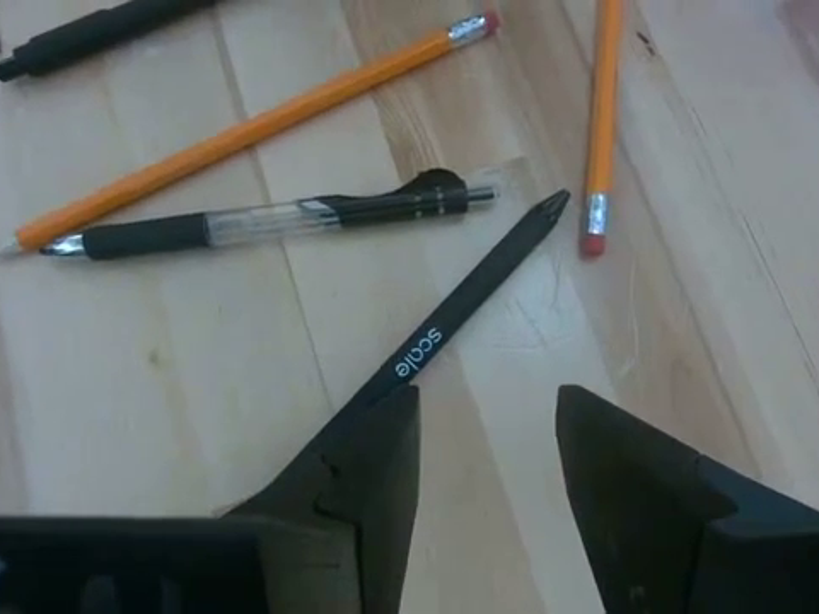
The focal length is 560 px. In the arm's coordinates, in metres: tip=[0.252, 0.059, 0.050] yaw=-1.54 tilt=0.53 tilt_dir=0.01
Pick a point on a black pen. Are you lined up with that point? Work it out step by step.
Black pen: pixel (418, 350)
Spot straight below the gripper: (469, 406)
Gap right in the image ≈ -0.015 m
Gap up in the image ≈ 0.016 m
Image right, in the arm's axes = (cos(yaw), sin(yaw)) = (cos(-1.54), sin(-1.54)) = (0.031, -1.000)
Image up, in the arm's axes = (-sin(yaw), cos(yaw)) = (1.000, 0.031)
Move = gap right · image right + gap up · image up = -0.015 · (0.031, -1.000) + 0.016 · (1.000, 0.031) = (0.016, 0.015) m
Target = tip + move = (0.252, 0.059) + (0.016, 0.015) = (0.268, 0.074) m
Distance to move = √(0.016² + 0.015²) = 0.022 m
Lined up (within 0.02 m)? 0.022 ≥ 0.02, so no
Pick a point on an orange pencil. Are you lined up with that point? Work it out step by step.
Orange pencil: pixel (239, 137)
Spot straight below the gripper: (469, 406)
Gap right in the image ≈ -0.075 m
Gap up in the image ≈ 0.088 m
Image right, in the arm's axes = (cos(yaw), sin(yaw)) = (cos(-1.54), sin(-1.54)) = (0.031, -1.000)
Image up, in the arm's axes = (-sin(yaw), cos(yaw)) = (1.000, 0.031)
Move = gap right · image right + gap up · image up = -0.075 · (0.031, -1.000) + 0.088 · (1.000, 0.031) = (0.086, 0.078) m
Target = tip + move = (0.252, 0.059) + (0.086, 0.078) = (0.338, 0.137) m
Distance to move = √(0.086² + 0.078²) = 0.116 m
Lined up (within 0.02 m)? 0.116 ≥ 0.02, so no
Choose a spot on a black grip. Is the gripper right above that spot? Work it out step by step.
Black grip: pixel (174, 232)
Spot straight below the gripper: (469, 406)
Gap right in the image ≈ -0.092 m
Gap up in the image ≈ 0.054 m
Image right, in the arm's axes = (cos(yaw), sin(yaw)) = (cos(-1.54), sin(-1.54)) = (0.031, -1.000)
Image up, in the arm's axes = (-sin(yaw), cos(yaw)) = (1.000, 0.031)
Move = gap right · image right + gap up · image up = -0.092 · (0.031, -1.000) + 0.054 · (1.000, 0.031) = (0.051, 0.094) m
Target = tip + move = (0.252, 0.059) + (0.051, 0.094) = (0.303, 0.153) m
Distance to move = √(0.051² + 0.094²) = 0.107 m
Lined up (within 0.02 m)? 0.107 ≥ 0.02, so no
